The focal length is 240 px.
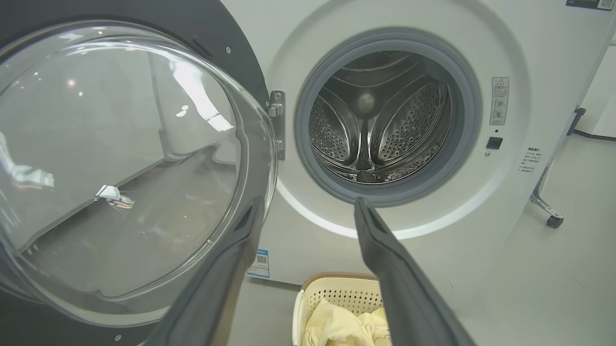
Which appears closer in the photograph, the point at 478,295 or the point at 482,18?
the point at 482,18

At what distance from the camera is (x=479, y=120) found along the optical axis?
1.311 ft

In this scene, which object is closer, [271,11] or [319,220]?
[271,11]

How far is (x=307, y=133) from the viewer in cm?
45.1

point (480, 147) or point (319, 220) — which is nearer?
point (480, 147)

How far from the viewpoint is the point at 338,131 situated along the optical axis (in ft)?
2.31

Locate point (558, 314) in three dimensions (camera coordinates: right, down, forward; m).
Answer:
(0.685, 0.400, 0.608)

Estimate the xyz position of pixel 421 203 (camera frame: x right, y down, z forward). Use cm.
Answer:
(23.5, 7.4, 49.0)

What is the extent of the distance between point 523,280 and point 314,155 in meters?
0.79

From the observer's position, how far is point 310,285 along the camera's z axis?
0.51 metres

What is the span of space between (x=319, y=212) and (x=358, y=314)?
0.27 meters

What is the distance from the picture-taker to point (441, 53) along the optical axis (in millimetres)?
361

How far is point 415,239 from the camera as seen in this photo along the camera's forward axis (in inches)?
19.98

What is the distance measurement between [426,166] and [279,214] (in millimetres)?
322

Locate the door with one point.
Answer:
(121, 159)

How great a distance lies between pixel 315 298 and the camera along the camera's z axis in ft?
1.76

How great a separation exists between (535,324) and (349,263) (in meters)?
0.53

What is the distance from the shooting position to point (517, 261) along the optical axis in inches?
30.70
